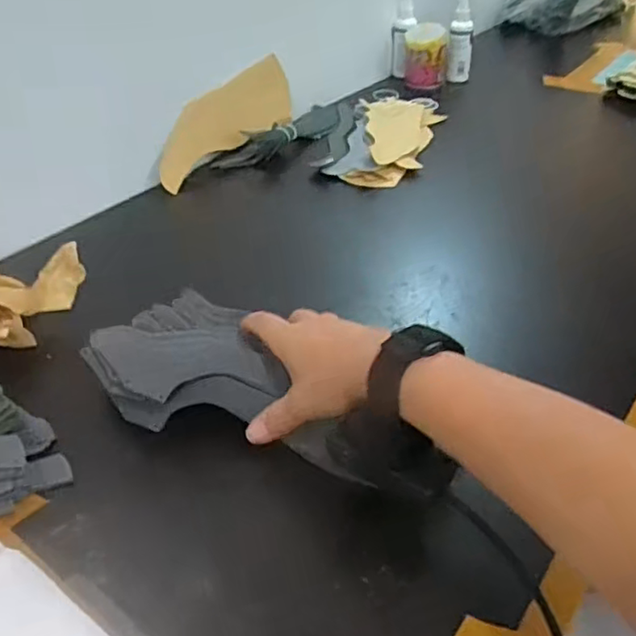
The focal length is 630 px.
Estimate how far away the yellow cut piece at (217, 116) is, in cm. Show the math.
Opposite edges: (158, 165), (288, 81)
True span ≈ 20.1 cm
Span in the image = √((288 - 158)² + (165 - 81)²) = 155 px
Depth = focal length · true span / span in the image = 630 · 20.1 / 155 = 81.7 cm
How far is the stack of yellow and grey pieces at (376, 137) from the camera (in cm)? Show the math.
Opposite edges: (405, 99), (360, 187)
True span ≈ 13.8 cm
Span in the image = √((405 - 360)² + (187 - 99)²) = 99 px
Depth = focal length · true span / span in the image = 630 · 13.8 / 99 = 87.8 cm
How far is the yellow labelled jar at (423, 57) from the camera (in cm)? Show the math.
Opposite edges: (426, 22), (425, 92)
True span ≈ 11.6 cm
Span in the image = √((426 - 425)² + (92 - 22)²) = 70 px
Depth = focal length · true span / span in the image = 630 · 11.6 / 70 = 104.4 cm
